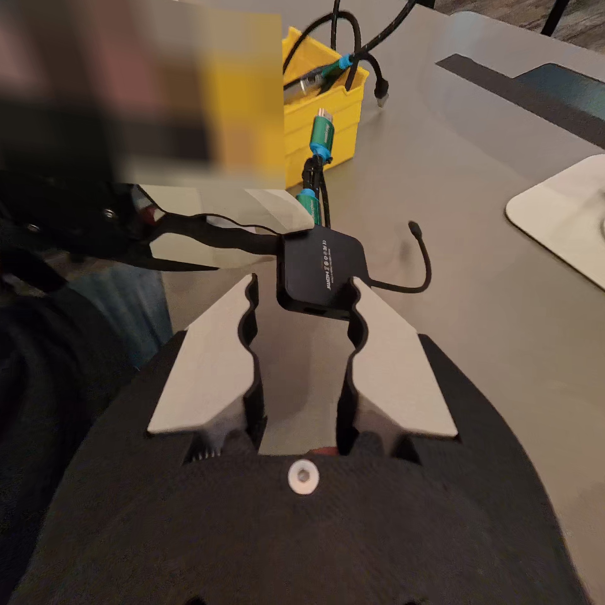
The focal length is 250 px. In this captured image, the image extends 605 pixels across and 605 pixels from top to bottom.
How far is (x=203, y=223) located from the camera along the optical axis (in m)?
0.152

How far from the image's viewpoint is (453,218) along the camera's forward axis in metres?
0.308

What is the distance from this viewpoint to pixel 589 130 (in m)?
0.336

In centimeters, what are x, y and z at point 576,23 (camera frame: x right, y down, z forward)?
(181.8, -185.2, 168.3)

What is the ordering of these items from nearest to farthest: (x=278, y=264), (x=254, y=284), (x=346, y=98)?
(x=254, y=284) < (x=278, y=264) < (x=346, y=98)

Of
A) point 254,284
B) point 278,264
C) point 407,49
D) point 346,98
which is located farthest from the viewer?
point 407,49

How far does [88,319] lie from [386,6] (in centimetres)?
96.2

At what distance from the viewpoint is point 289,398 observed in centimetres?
24.2

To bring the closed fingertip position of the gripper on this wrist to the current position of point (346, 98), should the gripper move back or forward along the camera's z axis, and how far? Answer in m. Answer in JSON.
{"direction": "forward", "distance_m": 0.150}

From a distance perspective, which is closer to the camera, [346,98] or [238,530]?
[238,530]

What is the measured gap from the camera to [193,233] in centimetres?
14.5

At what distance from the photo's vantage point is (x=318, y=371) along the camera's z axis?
250 millimetres

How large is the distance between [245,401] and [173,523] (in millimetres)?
29

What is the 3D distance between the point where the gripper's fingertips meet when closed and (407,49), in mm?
647

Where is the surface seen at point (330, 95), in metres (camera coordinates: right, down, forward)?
(0.032, -0.236, 0.291)

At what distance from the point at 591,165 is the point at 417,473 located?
1.503 ft

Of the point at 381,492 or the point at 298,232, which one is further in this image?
the point at 298,232

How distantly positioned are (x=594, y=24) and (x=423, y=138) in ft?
8.635

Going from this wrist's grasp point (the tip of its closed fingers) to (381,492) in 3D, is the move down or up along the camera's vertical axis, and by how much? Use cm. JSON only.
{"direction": "down", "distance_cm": 5.0}

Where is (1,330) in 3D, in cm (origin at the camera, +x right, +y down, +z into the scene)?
(-31.1, 2.9, 26.2)

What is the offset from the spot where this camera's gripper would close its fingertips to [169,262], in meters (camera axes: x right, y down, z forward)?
(-0.085, -0.011, 0.008)

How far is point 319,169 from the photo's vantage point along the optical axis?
188 mm

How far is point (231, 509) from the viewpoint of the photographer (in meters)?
0.045

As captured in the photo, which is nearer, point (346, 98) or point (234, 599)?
point (234, 599)

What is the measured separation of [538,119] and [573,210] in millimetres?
179

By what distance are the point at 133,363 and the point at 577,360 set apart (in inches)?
17.42

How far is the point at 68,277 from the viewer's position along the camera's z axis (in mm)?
1323
